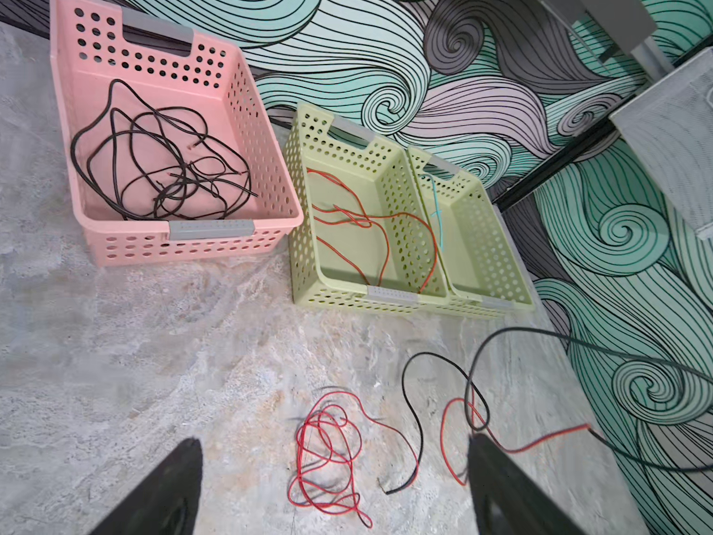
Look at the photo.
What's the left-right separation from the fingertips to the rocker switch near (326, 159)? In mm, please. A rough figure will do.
I can't see the rocker switch here.
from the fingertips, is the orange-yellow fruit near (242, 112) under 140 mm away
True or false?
I don't see an orange-yellow fruit.
